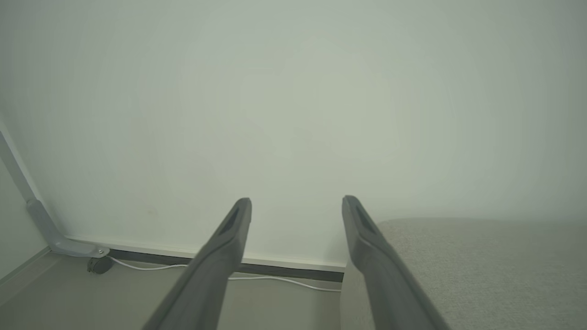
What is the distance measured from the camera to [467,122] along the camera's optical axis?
1.508 feet

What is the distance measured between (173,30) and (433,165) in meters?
0.622

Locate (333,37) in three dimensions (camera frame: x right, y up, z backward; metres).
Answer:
(0.075, 0.270, -0.417)

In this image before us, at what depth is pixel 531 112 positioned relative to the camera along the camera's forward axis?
433 millimetres

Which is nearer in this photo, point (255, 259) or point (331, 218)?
point (331, 218)

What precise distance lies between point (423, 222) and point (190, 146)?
1.780ft

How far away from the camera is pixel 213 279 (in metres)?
0.072

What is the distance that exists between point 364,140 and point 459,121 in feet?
0.642

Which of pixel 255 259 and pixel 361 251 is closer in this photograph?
pixel 361 251

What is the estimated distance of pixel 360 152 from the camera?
1.696 feet

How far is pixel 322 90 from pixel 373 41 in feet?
0.411

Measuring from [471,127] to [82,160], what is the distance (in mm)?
978

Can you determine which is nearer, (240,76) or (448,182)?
(240,76)

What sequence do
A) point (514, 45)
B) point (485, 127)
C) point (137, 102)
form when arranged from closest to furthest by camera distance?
point (514, 45)
point (485, 127)
point (137, 102)

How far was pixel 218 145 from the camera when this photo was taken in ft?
1.800

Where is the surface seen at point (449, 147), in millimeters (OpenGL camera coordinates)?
(344, 76, -488)

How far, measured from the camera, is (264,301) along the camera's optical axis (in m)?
0.652

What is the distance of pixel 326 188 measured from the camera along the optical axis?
0.573 meters

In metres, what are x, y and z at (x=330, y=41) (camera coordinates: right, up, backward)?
(0.071, 0.264, -0.421)

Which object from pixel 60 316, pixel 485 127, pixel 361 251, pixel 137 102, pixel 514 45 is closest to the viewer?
pixel 361 251

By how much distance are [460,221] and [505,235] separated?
69mm

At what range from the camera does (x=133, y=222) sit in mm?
709

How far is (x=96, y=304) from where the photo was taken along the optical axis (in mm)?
631
